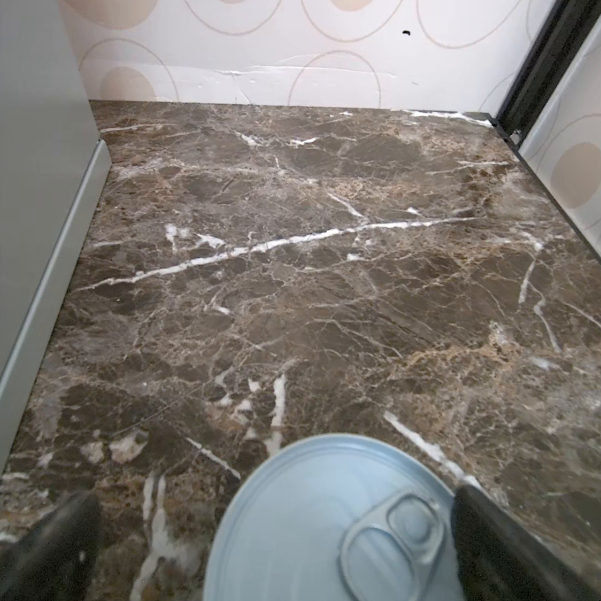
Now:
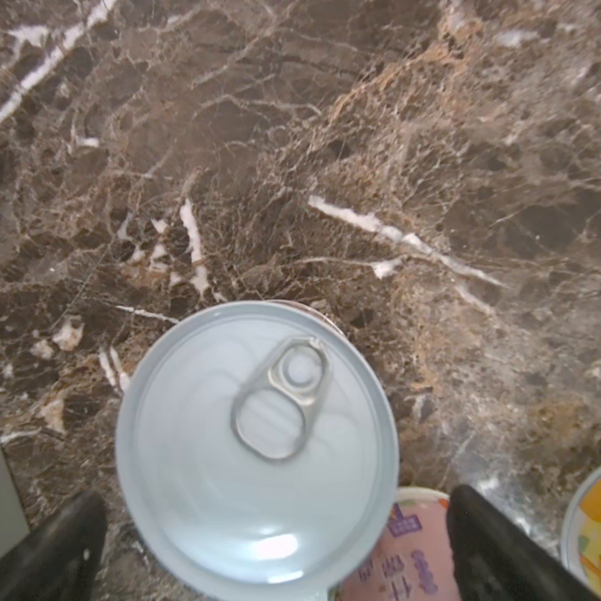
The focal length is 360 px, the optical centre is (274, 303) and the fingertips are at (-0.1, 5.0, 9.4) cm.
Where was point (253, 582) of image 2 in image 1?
out of view
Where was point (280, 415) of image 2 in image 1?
[391, 567]
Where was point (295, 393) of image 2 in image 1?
[409, 547]
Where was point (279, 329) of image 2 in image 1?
[396, 477]
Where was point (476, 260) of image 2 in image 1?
[533, 524]
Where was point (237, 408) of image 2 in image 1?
[346, 544]
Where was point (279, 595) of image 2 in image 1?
out of view
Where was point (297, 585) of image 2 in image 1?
out of view
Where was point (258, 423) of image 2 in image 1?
[367, 569]
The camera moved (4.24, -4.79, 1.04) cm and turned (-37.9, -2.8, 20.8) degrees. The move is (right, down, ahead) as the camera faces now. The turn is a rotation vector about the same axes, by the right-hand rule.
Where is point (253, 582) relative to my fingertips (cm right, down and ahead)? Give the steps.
Match in image 1: out of view, so can't triangulate
Estimated depth: about 9.8 cm
Right of the camera: about -0.6 cm
Down from the camera: about 7.1 cm
Offset = (right, down, depth) - fingertips = (-0.6, 7.1, 9.8) - (-0.1, 5.0, 9.4) = (-0.5, 2.1, 0.4) cm
Between the fingers? no
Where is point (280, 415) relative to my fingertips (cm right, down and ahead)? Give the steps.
Match in image 1: (391, 567)
Lens distortion: small
Without the rotation = (391, 567) rotated by (37.9, 2.8, -20.8) degrees = (423, 249)
Shift in y = 249 - 415 = -166 px
Pixels from centre = 249 - 303 = -54 px
Depth = (focal length * move down - pixels from centre * move ahead) / shift = (360 * (-4.79) - (-54) * 1.04) / (-166) = (-1724.4 - (-56.16)) / (-166) = -1668.24 / (-166) = 10.0 cm
Right of the camera: about 0.2 cm
Down from the camera: about 2.9 cm
Offset = (right, down, depth) - fingertips = (0.2, 2.9, 10.0) - (-0.1, 5.0, 9.4) = (0.3, -2.1, 0.6) cm
Between the fingers? maybe
